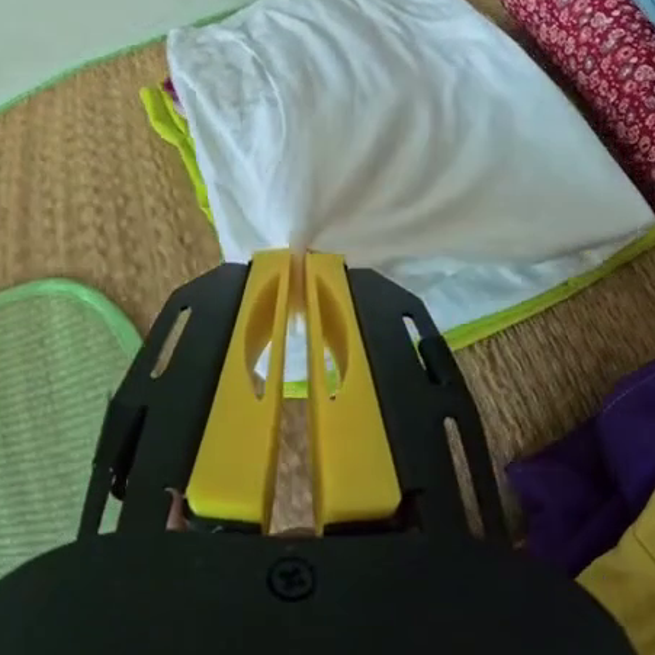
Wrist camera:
- distance from camera to the point at [600, 83], in millimeters? Answer in a sentence.
- Measured from the camera, the point at [600, 83] is 257 mm away.
- What is the depth value of the point at [622, 283], in millimeters? Answer in a sentence.
- The point at [622, 283] lies at roughly 262 mm from the camera.
- Give me the range from the camera to the point at [67, 401]. Give it in millimeters. Answer in a sentence.
- The point at [67, 401] appears at a camera distance of 247 mm.
- depth of the point at [159, 427]
Give it in millimeters. Answer in a sentence.
- The distance from the camera to the point at [159, 427] is 70 mm.
- Distance, the point at [622, 283] to the point at [204, 593], in millimeters? Answer in a sentence.
- The distance separating the point at [622, 283] and the point at [204, 593] is roughly 327 mm.
- Let me know the depth of the point at [204, 593]. Give it in millimeters. Answer in a sentence.
- The z-distance from the camera to the point at [204, 593] is 47 mm.
